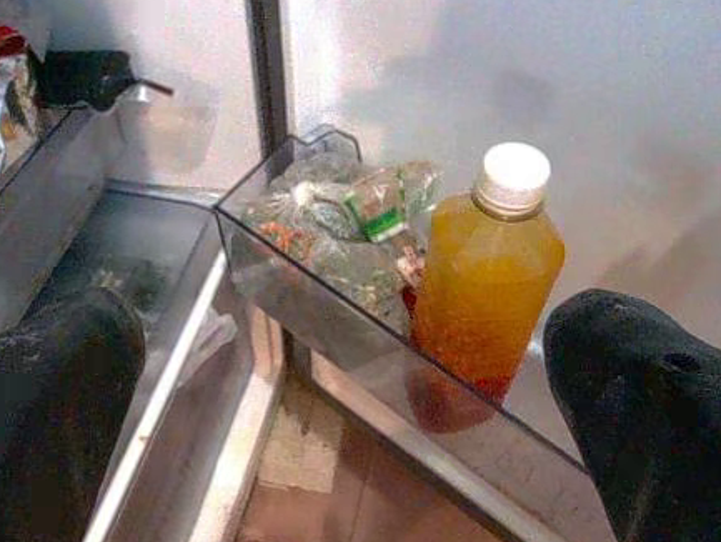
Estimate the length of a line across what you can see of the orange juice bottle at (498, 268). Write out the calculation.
Real span ≈ 5.8 cm
Edge pixels: (430, 239), (549, 290)
Span in the image = √((549 - 430)² + (290 - 239)²) = 129 px
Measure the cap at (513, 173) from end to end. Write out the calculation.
Real span ≈ 3.0 cm
Edge pixels: (502, 214), (522, 143)
Span in the image = √((522 - 502)² + (214 - 143)²) = 74 px
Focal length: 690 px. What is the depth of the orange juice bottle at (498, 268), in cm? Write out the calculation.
Distance = focal length · real span / span in the image = 690 · 5.8 / 129 = 31.0 cm
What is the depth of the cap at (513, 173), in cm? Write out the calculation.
Distance = focal length · real span / span in the image = 690 · 3.0 / 74 = 28.0 cm
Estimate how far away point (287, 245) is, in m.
0.42
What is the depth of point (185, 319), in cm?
51.9
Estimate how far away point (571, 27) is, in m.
0.35
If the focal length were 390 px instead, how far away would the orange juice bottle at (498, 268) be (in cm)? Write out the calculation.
Distance = focal length · real span / span in the image = 390 · 5.8 / 129 = 17.5 cm
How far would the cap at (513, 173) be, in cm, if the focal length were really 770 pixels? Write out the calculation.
Distance = focal length · real span / span in the image = 770 · 3.0 / 74 = 31.2 cm
